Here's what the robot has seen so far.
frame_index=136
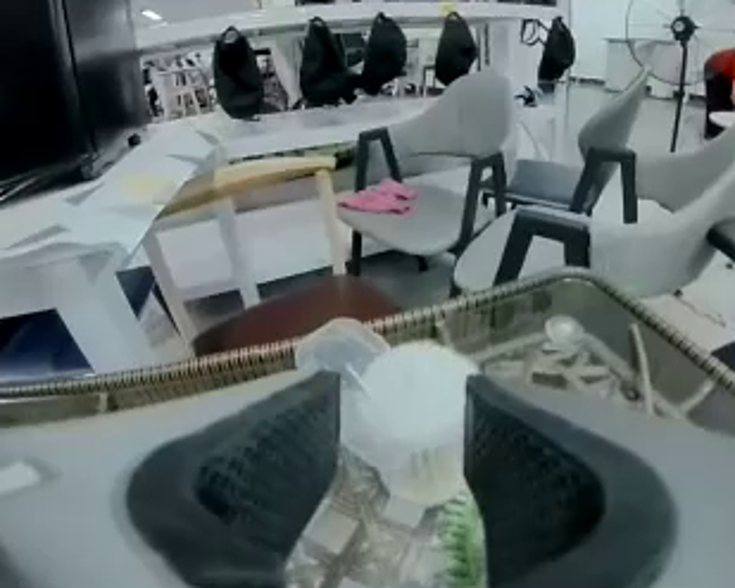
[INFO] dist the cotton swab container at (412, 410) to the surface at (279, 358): 15.9 cm
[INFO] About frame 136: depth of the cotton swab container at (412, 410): 16.4 cm
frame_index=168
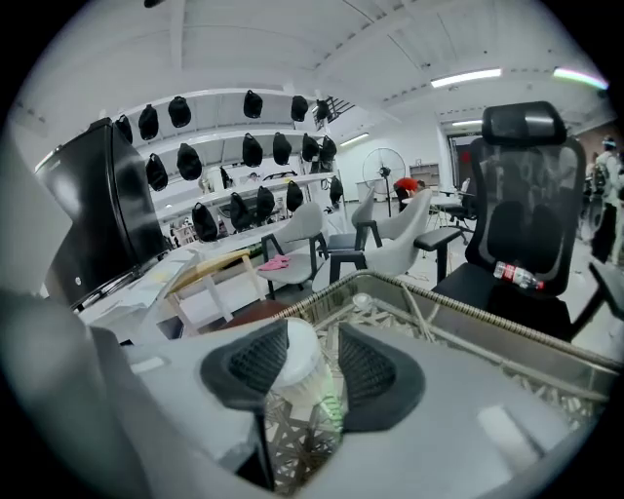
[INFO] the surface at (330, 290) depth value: 27.1 cm
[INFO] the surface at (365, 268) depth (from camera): 46.2 cm
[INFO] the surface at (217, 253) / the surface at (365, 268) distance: 99.5 cm
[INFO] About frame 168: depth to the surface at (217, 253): 95.6 cm
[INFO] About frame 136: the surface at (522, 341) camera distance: 29.1 cm
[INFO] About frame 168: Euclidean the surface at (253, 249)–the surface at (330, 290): 163.3 cm
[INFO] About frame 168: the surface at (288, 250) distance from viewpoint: 186.7 cm
